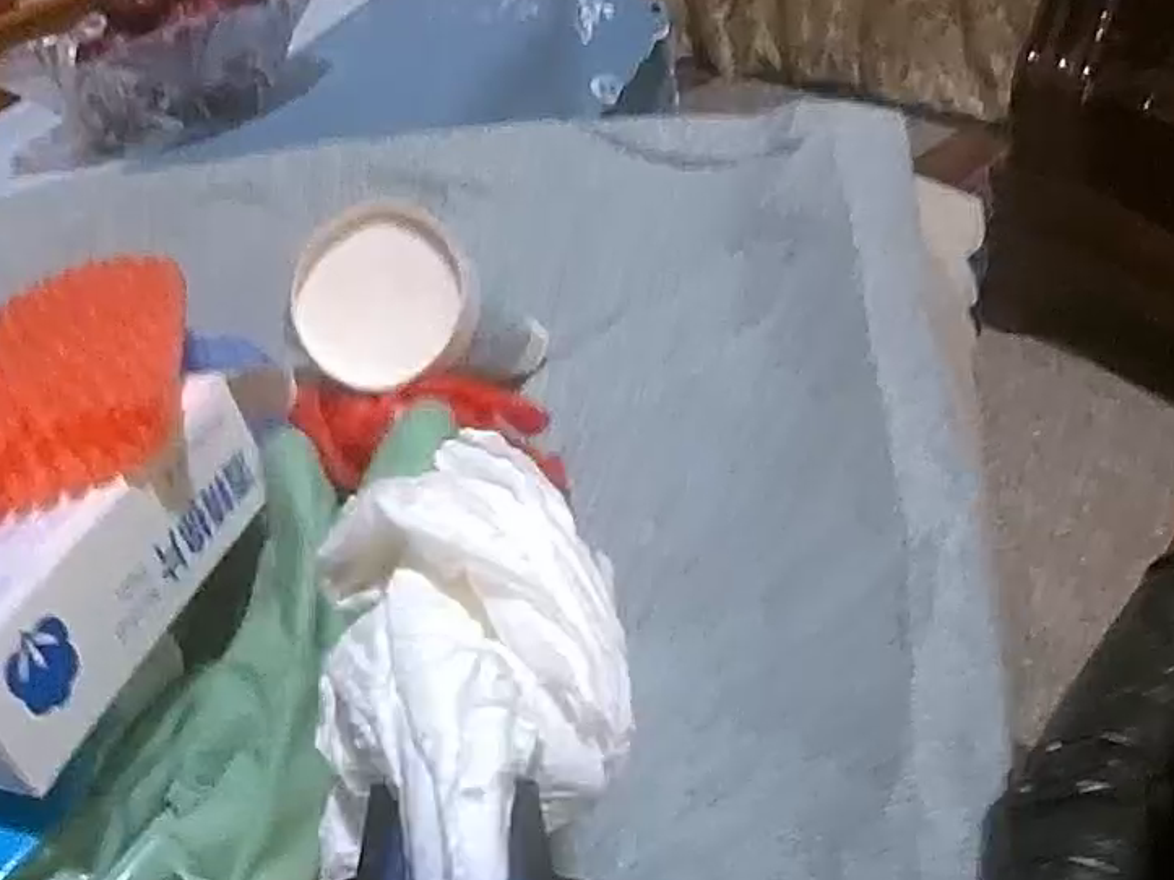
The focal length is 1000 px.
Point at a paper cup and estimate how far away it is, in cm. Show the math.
Location: (377, 296)
Endpoints: (299, 348), (456, 250)
Size in the image = sqrt((456 - 299)^2 + (348 - 250)^2) = 185 px
Physical size: about 5.1 cm
Distance = focal length * physical size / size in the image = 1000 * 5.1 / 185 = 27.6 cm
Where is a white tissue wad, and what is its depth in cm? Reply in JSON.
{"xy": [483, 651], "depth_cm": 12.6}
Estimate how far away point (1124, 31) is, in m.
0.908
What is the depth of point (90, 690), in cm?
18.0
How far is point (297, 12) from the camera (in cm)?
63.6
